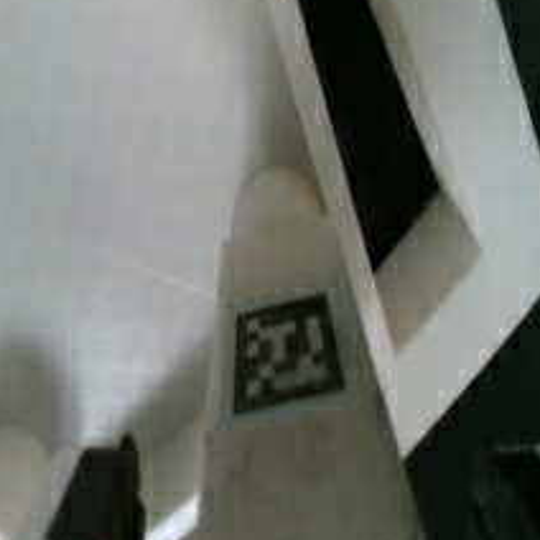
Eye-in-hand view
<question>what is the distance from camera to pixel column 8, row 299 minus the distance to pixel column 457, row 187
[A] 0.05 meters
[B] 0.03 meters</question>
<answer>[B] 0.03 meters</answer>
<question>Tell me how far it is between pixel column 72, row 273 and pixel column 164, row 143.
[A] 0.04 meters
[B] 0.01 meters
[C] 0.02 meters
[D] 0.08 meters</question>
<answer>[A] 0.04 meters</answer>
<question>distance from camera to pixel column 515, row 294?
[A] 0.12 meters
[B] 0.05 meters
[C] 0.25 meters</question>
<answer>[A] 0.12 meters</answer>
